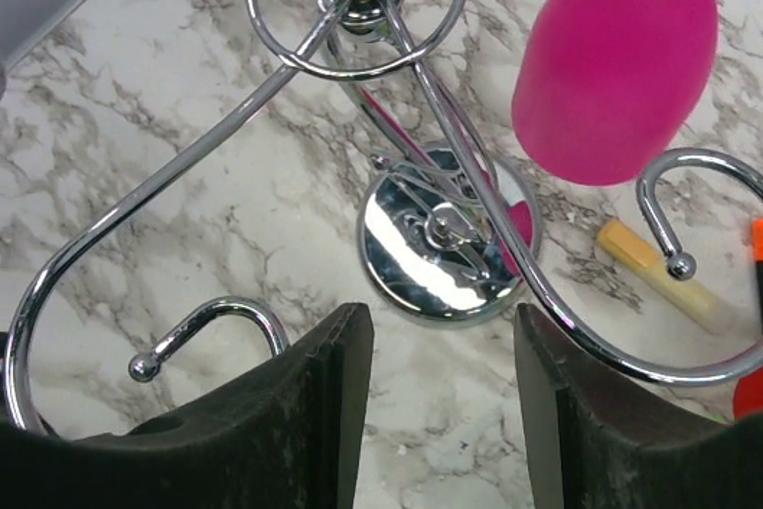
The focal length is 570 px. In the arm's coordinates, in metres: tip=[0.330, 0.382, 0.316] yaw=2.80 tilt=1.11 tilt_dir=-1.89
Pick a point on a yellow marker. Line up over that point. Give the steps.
Yellow marker: pixel (619, 240)
Where the gripper would land: (475, 360)
Gap right in the image: about 0.113 m
Gap up in the image: about 0.088 m
Image right, in the arm's axes = (cos(yaw), sin(yaw)) = (cos(2.80), sin(2.80)) = (-0.942, 0.335)
Image up, in the arm's axes = (-sin(yaw), cos(yaw)) = (-0.335, -0.942)
Move = gap right * image right + gap up * image up = 0.113 * (-0.942, 0.335) + 0.088 * (-0.335, -0.942) = (-0.136, -0.045) m
New position = tip + move = (0.330, 0.382) + (-0.136, -0.045) = (0.194, 0.337) m
Length of the move = sqrt((-0.136)^2 + (-0.045)^2) = 0.143 m
Already lined up (within 0.02 m)? 0.143 >= 0.02, so no
